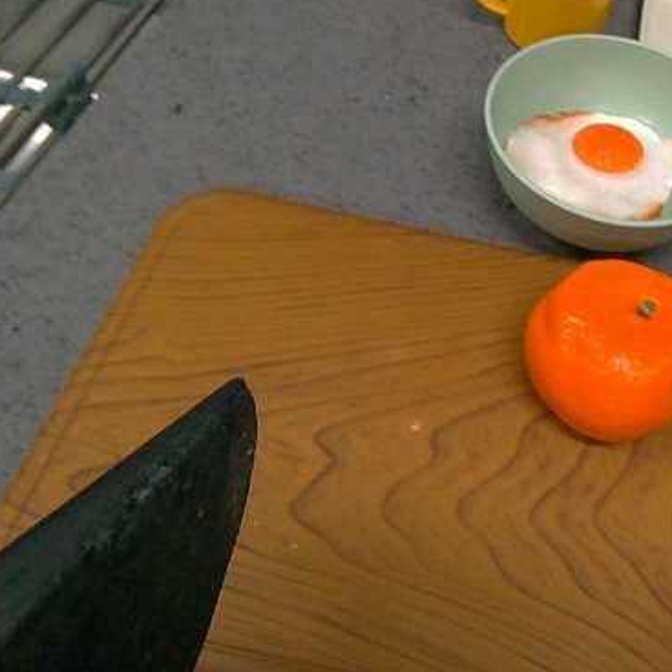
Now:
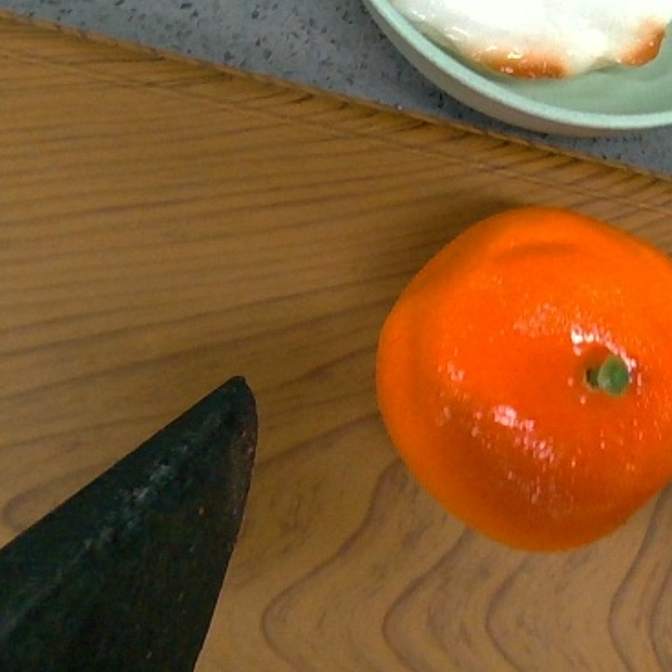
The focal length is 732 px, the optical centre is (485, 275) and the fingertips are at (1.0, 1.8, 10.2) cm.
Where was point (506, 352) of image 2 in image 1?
[595, 305]
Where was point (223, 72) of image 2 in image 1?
[428, 231]
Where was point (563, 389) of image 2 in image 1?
[625, 318]
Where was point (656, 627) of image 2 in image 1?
out of view
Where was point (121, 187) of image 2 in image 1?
[379, 280]
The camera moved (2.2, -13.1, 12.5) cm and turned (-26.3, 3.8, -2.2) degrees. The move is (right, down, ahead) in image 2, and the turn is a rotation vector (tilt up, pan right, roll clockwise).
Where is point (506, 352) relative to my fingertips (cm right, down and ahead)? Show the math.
Match in image 1: (595, 305)
Lens distortion: small
Without the rotation = (595, 305) rotated by (26.3, -3.8, 2.2) degrees = (558, -45)
Shift in y = -45 − 352 = -397 px
Pixels from centre = -45 − 275 = -320 px
Depth = (focal length × move down − pixels from centre × move ahead) ÷ shift = (732 × (-13.1) − (-320) × 12.5) ÷ (-397) = (-9589.2 − (-4000)) ÷ (-397) = -5589.2 ÷ (-397) = 14.1 cm
Right of the camera = (x − centre x) × depth ÷ focal length = (506 − 485) × 14.1 ÷ 732 = 0.4 cm
Down from the camera = (y − centre y) × depth ÷ focal length = (352 − 275) × 14.1 ÷ 732 = 1.5 cm
From the fingertips = (right, down, depth) − fingertips = (0.4, 1.5, 14.1) − (1.0, 1.8, 10.2) = (-0.6, -0.3, 3.9) cm
Between the fingers? no
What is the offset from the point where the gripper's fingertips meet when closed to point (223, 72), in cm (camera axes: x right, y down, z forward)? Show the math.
Match in image 1: (428, 231)
Lens distortion: small
Without the rotation = (428, 231) rotated by (26.3, -3.8, 2.2) degrees = (375, -149)
Shift in y = -149 − 72 = -221 px
Pixels from centre = -149 − 275 = -424 px
Depth = (focal length × move down − pixels from centre × move ahead) ÷ shift = (732 × (-13.1) − (-424) × 12.5) ÷ (-221) = (-9589.2 − (-5300)) ÷ (-221) = -4289.2 ÷ (-221) = 19.4 cm
Right of the camera = (x − centre x) × depth ÷ focal length = (223 − 485) × 19.4 ÷ 732 = -6.9 cm
Down from the camera = (y − centre y) × depth ÷ focal length = (72 − 275) × 19.4 ÷ 732 = -5.4 cm
From the fingertips = (right, down, depth) − fingertips = (-6.9, -5.4, 19.4) − (1.0, 1.8, 10.2) = (-7.9, -7.2, 9.2) cm
Between the fingers? no
